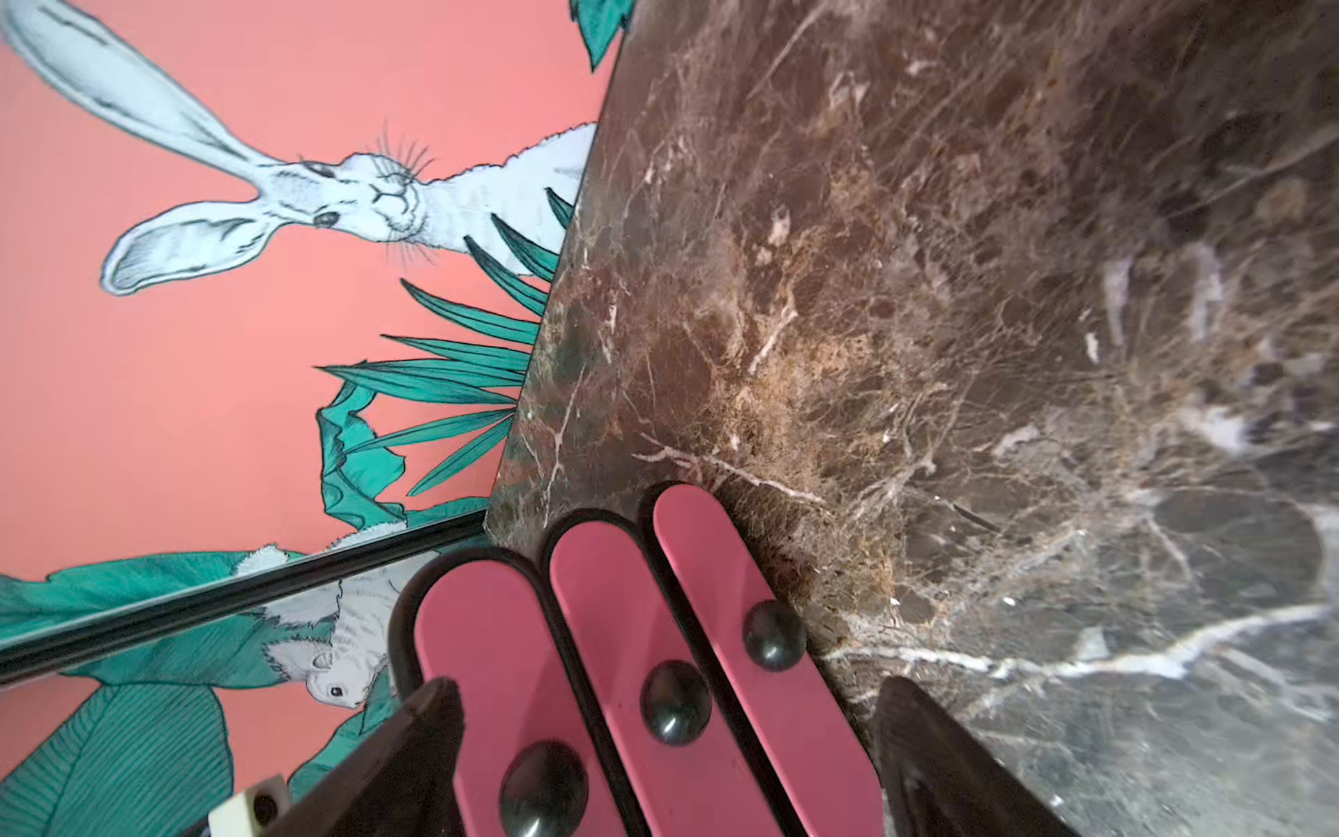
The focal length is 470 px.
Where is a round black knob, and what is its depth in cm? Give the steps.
Pixel: (675, 701)
Edges: (640, 703), (711, 703)
Apparent size = 711 - 640 = 71 px
Real size ≈ 2.9 cm
Distance = focal length * real size / apparent size = 470 * 2.9 / 71 = 19.2 cm
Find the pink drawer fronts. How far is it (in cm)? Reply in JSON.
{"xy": [602, 602], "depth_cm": 22.4}
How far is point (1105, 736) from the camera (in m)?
0.16
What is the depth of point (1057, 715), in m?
0.17
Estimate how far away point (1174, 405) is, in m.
0.13
